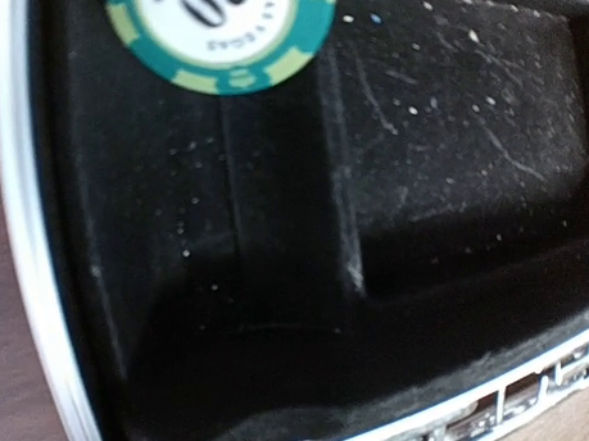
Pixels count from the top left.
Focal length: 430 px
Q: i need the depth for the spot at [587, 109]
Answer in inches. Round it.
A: about 4 inches
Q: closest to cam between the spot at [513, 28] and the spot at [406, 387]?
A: the spot at [406, 387]
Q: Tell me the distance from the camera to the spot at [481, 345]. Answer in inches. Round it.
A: about 3 inches
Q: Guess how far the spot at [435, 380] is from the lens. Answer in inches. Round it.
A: about 3 inches
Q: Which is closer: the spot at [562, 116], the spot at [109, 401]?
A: the spot at [109, 401]
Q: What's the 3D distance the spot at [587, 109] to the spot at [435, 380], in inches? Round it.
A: about 4 inches
